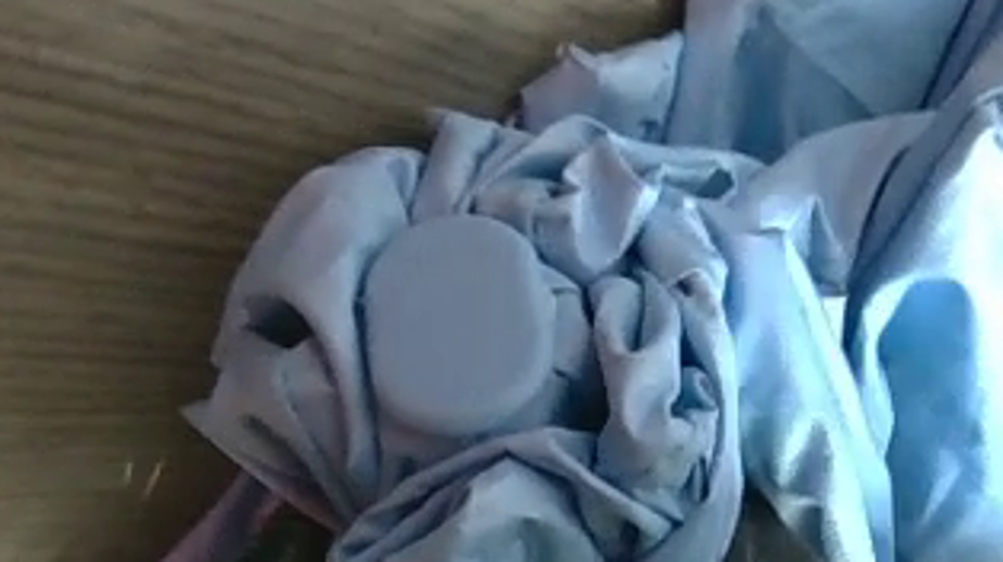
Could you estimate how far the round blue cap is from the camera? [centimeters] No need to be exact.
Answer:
11
